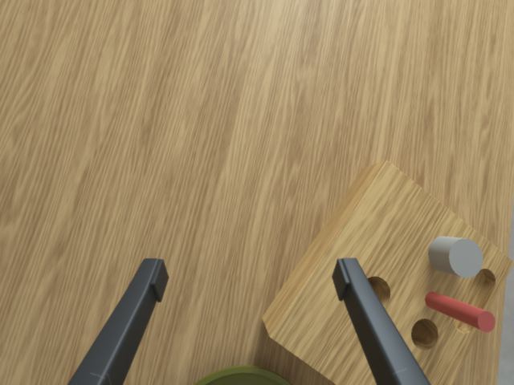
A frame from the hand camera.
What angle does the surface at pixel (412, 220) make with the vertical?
Approx. 90 deg
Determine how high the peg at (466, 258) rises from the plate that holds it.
Approx. 2.1 cm
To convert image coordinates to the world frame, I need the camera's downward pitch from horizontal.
Approx. 80 deg
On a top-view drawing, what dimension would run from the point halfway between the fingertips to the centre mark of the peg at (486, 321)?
Approx. 18.0 cm
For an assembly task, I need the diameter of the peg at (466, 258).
Approx. 3.3 cm
